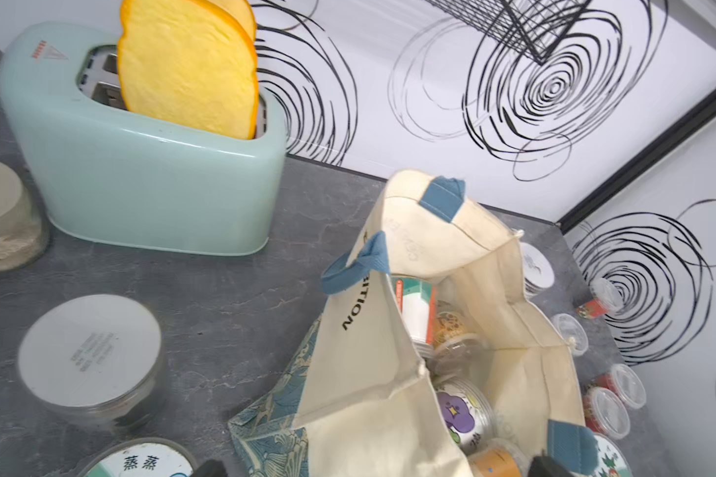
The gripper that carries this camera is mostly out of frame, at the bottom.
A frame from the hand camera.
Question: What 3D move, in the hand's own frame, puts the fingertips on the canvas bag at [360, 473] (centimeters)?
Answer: 1 cm left, 14 cm down, 9 cm forward

